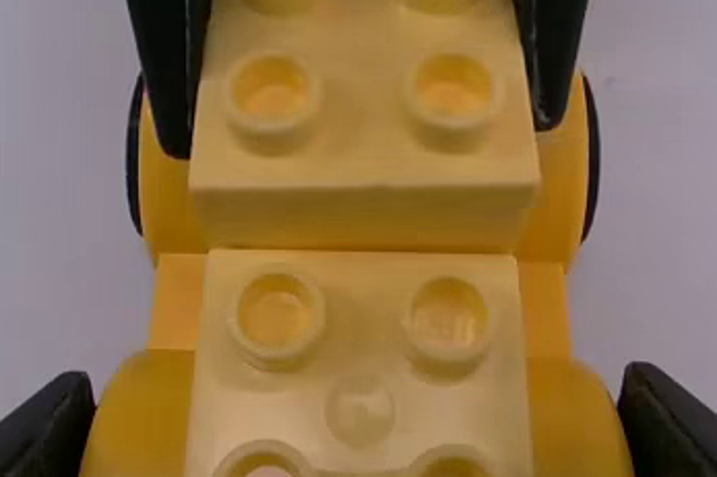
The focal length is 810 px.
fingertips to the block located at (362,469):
2.3 cm
